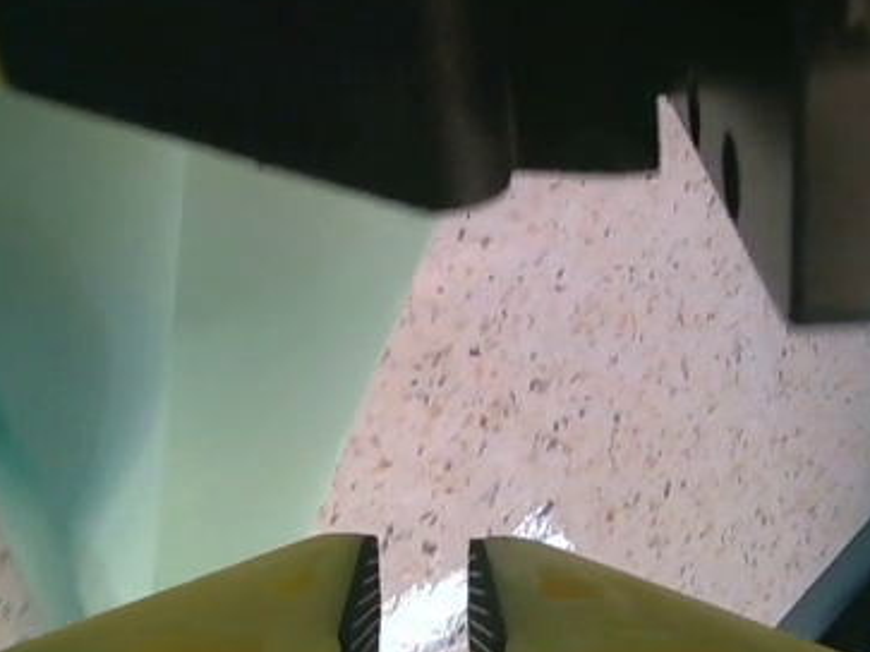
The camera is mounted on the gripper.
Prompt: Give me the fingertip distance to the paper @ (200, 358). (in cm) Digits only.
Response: 5.0

